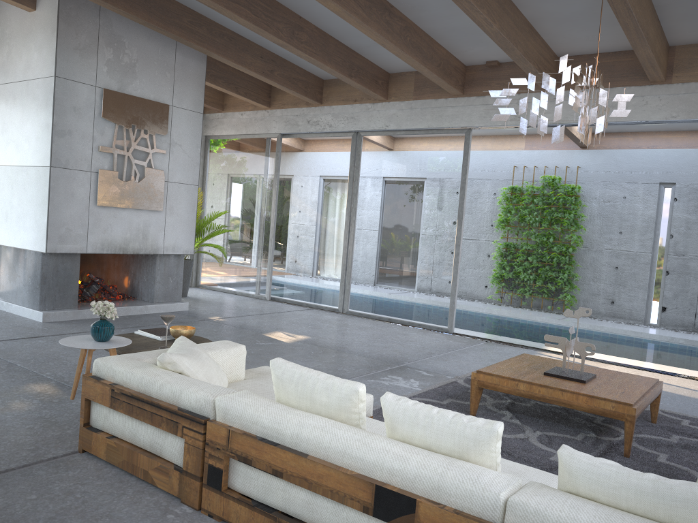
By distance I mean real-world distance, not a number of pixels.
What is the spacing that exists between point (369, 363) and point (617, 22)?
4212 millimetres

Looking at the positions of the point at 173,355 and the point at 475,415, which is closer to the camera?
the point at 173,355

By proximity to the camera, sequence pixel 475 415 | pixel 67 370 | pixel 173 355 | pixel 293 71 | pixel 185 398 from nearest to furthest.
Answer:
pixel 185 398 → pixel 173 355 → pixel 475 415 → pixel 67 370 → pixel 293 71

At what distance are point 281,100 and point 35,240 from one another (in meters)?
4.47

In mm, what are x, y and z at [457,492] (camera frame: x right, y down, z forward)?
(358, 764, 2001)

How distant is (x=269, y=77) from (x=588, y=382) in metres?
5.89

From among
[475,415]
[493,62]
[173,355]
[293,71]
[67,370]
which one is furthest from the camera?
[293,71]

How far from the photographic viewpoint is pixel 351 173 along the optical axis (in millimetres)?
9077

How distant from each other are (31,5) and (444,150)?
520 cm

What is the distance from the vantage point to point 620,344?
8.68 meters

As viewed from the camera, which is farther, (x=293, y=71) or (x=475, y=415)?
(x=293, y=71)

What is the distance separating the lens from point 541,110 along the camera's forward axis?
23.9 ft

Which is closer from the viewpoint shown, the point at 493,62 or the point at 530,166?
the point at 493,62

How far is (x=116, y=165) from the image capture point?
7.15m

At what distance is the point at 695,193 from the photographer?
10.1m

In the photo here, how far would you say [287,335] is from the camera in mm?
7048

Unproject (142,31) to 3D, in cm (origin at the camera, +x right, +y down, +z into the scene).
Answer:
(-249, -278, 730)

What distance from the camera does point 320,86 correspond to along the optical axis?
29.9ft

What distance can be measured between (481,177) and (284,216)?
14.9ft

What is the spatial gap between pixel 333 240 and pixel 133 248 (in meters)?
3.03

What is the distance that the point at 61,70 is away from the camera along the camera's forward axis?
21.5 ft

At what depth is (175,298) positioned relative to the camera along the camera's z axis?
825 centimetres

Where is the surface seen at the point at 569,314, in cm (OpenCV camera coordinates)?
(164, 39, 450)
